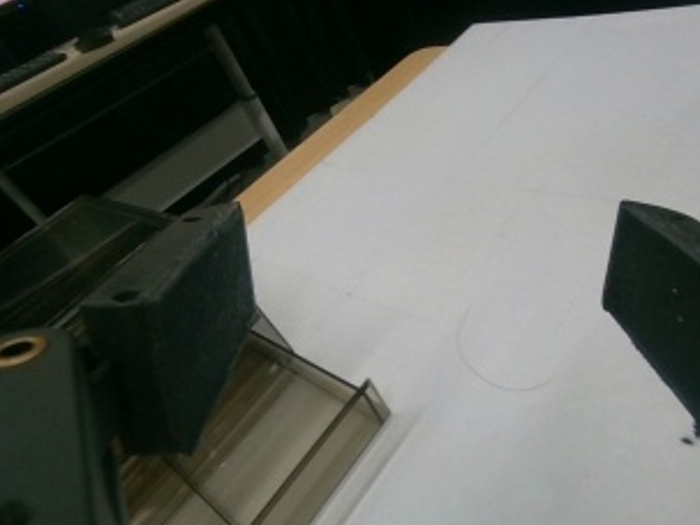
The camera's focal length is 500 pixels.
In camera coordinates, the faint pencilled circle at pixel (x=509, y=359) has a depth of 9.2 inches.
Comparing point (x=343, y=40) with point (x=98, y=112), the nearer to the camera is point (x=98, y=112).
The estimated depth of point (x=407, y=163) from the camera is 16.0 inches.
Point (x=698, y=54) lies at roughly 14.1 inches from the camera.
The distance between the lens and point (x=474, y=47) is 21.0 inches.
